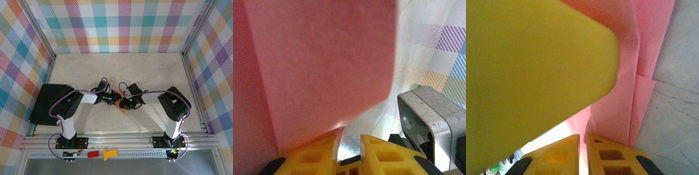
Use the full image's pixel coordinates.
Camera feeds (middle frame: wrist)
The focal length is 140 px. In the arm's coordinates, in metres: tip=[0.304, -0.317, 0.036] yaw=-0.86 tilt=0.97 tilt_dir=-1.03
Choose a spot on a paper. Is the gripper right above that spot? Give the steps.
Paper: pixel (324, 65)
Going straight down, the gripper lands at: (329, 131)
Gap right in the picture ≈ 0.000 m
Gap up in the picture ≈ 0.050 m
Picture right, in the arm's axes = (cos(yaw), sin(yaw)) = (cos(-0.86), sin(-0.86)) = (0.652, -0.758)
Picture up, in the arm's axes = (-sin(yaw), cos(yaw)) = (0.758, 0.652)
Move = gap right · picture right + gap up · picture up = 0.000 · (0.652, -0.758) + 0.050 · (0.758, 0.652) = (0.038, 0.033) m
New position = tip + move = (0.304, -0.317) + (0.038, 0.033) = (0.342, -0.284) m
Distance to move = √(0.038² + 0.033²) = 0.050 m
Lined up (within 0.02 m)? 0.050 ≥ 0.02, so no
